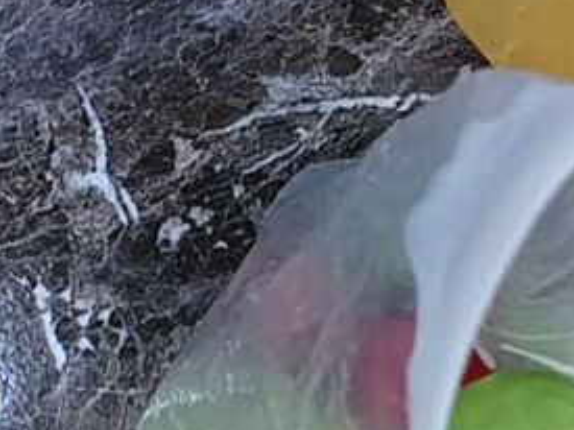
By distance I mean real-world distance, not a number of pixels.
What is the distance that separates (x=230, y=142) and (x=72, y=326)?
10.9cm

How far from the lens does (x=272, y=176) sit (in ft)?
1.063

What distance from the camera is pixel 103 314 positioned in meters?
0.312

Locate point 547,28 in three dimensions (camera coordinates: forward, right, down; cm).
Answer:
(25.0, 9.6, -7.1)

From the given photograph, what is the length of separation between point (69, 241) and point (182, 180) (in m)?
0.058

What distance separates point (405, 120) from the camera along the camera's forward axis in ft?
1.042

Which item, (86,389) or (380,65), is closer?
(86,389)

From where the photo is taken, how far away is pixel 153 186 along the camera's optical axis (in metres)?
0.320

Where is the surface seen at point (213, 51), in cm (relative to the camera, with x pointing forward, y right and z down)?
(32.9, -3.5, -7.6)

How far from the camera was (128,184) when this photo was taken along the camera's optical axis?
0.320m

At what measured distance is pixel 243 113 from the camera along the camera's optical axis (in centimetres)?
32.7

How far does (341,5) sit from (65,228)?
16.6 cm

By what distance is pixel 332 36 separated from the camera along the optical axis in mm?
334

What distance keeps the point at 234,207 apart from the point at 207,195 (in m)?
0.013

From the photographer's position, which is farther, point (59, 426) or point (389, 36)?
point (389, 36)

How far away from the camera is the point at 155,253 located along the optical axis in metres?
0.317

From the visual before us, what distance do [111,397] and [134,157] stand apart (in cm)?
10.7

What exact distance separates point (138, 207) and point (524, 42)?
181mm

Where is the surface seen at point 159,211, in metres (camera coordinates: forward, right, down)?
(0.319, -0.057, -0.001)

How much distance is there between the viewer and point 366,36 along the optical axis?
1.099 feet
